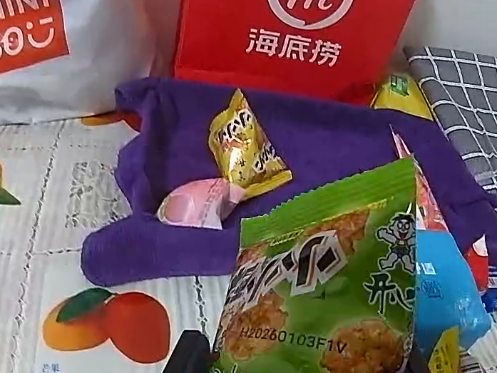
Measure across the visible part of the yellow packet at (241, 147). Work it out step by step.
True span ≈ 4.7 cm
Edge pixels: (217, 163), (264, 134)
Apparent span = √((264 − 217)² + (163 − 134)²) = 55 px
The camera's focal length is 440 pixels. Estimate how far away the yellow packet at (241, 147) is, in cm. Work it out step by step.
Depth = focal length × true span / apparent span = 440 × 4.7 / 55 = 37.6 cm
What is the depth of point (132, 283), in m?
0.280
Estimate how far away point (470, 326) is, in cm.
26.3
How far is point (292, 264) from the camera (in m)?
0.116
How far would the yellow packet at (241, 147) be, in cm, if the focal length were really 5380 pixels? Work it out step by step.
Depth = focal length × true span / apparent span = 5380 × 4.7 / 55 = 459.7 cm
